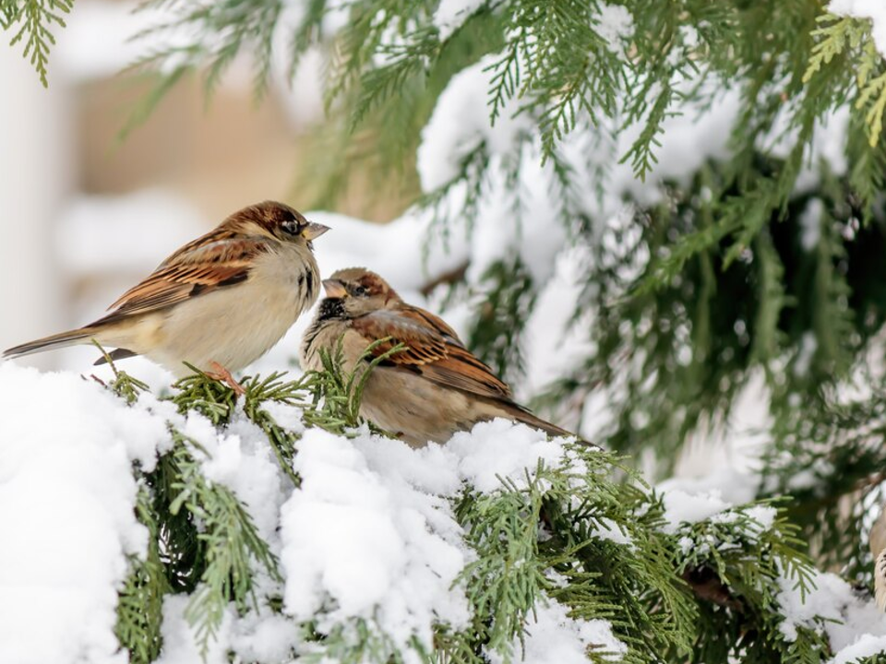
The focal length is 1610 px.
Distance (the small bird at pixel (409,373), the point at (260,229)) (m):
0.095
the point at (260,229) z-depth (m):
0.701
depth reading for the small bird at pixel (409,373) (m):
0.673
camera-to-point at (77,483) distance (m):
0.437
